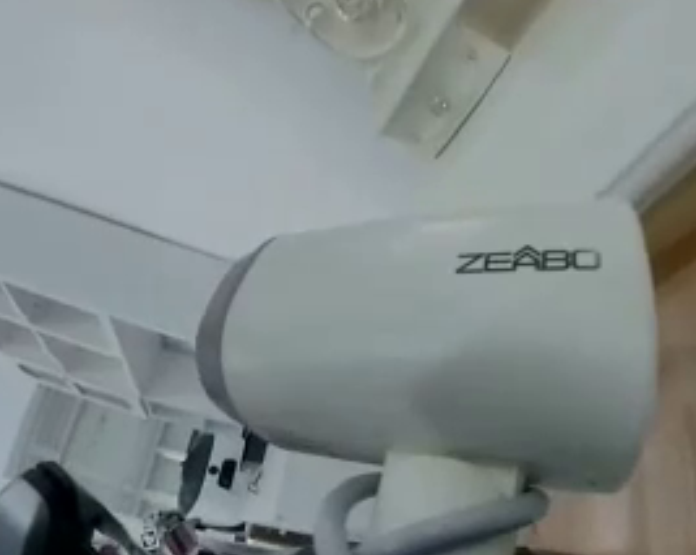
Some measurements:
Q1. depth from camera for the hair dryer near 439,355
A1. About 0.079 m from the camera.

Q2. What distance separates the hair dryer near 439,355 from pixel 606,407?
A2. Roughly 0.036 m.

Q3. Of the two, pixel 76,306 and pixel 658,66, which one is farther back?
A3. That would be pixel 76,306.

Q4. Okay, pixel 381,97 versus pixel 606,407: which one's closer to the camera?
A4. Pixel 606,407 is nearer the lens.

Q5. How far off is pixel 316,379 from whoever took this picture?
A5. 0.092 m from the camera.

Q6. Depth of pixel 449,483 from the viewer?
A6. Somewhere near 0.077 m.

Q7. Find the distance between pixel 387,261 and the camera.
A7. Somewhere near 0.094 m.

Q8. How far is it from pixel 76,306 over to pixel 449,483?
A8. roughly 1.027 m

